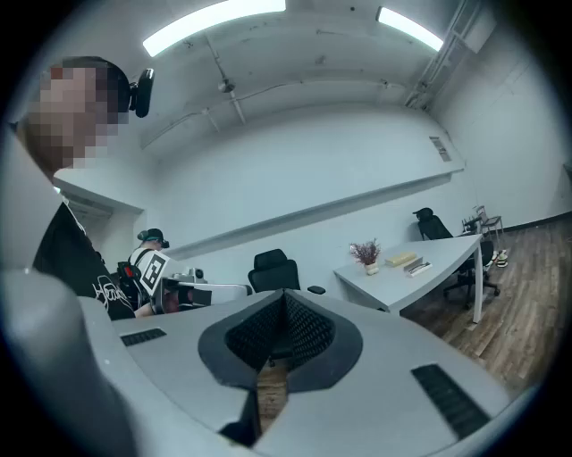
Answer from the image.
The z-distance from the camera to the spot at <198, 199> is 5.0 ft.
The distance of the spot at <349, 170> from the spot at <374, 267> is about 3.7 ft.
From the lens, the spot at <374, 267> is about 2.9 ft away.
